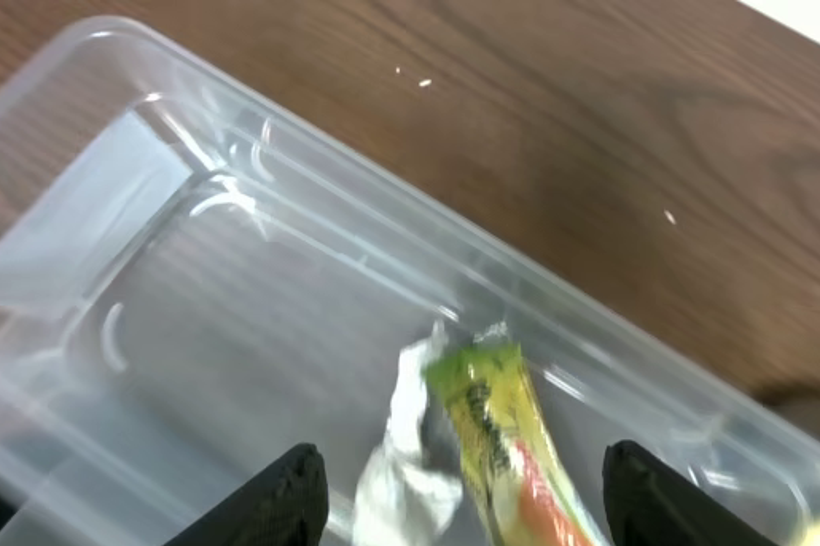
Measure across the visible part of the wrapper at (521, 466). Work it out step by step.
Physical size: about 4.0 cm
Endpoints: (471, 490), (555, 451)
Size in pixels = sqrt((555 - 471)^2 + (490 - 451)^2) = 93 px
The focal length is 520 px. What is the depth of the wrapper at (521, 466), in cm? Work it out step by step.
Distance from the camera = focal length * physical size / size in pixels = 520 * 4.0 / 93 = 22.4 cm
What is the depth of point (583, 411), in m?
0.256
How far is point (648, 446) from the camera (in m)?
0.253
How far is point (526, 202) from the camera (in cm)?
28.6
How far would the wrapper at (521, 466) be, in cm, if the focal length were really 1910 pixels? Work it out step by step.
Distance from the camera = focal length * physical size / size in pixels = 1910 * 4.0 / 93 = 82.2 cm
